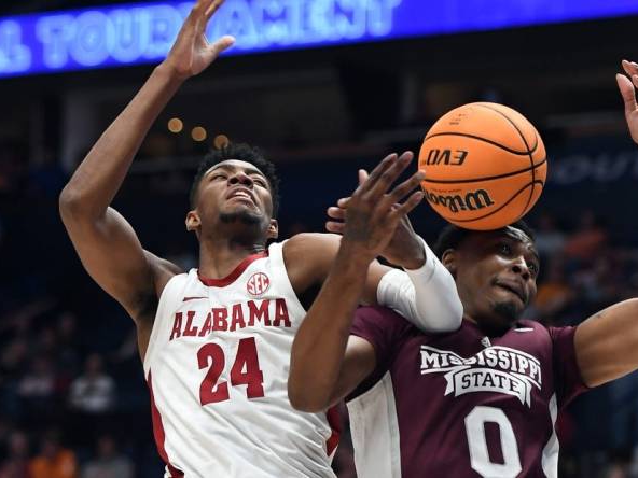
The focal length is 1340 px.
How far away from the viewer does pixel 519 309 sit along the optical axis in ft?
15.8

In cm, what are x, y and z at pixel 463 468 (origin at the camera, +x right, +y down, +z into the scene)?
(48, 76, 444)

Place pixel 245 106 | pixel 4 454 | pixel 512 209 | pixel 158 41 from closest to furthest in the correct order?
pixel 512 209, pixel 4 454, pixel 158 41, pixel 245 106

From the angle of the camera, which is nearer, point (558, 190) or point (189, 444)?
point (189, 444)

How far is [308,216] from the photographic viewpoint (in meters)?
17.5

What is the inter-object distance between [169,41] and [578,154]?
537cm

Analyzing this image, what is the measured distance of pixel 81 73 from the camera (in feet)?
66.6

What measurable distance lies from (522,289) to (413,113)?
1446cm

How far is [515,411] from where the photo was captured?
456 cm

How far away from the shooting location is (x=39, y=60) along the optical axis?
59.4 feet

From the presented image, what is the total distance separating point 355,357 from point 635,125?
4.15ft

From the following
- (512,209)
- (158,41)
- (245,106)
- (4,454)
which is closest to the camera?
(512,209)

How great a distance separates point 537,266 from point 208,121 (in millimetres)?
17490

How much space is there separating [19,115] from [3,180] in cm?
346

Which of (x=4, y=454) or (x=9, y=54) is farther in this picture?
(x=9, y=54)

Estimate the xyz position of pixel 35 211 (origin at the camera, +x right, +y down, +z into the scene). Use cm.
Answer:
(-414, -40, 1963)

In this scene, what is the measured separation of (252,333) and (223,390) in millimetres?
235

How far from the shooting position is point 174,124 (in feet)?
72.6

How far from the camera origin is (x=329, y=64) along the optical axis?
19611mm

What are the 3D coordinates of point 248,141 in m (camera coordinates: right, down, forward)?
(-1.14, -1.58, 21.70)

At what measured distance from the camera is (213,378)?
15.8ft

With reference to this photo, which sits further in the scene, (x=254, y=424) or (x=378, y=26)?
(x=378, y=26)

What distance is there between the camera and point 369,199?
383 centimetres
